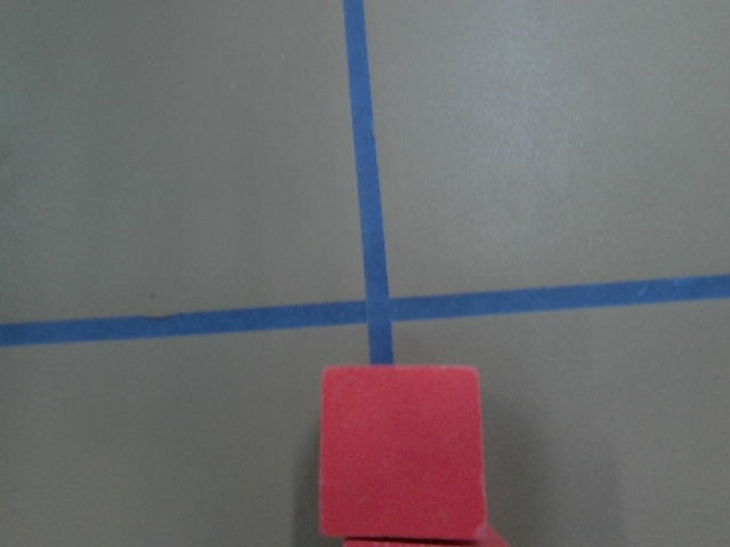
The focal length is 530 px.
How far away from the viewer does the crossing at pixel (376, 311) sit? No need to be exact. 10 inches
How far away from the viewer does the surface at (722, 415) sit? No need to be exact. 9 inches
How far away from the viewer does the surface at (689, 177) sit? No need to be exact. 10 inches
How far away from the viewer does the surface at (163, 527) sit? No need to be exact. 9 inches
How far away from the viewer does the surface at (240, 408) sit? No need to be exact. 10 inches
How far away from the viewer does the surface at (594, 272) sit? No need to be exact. 10 inches
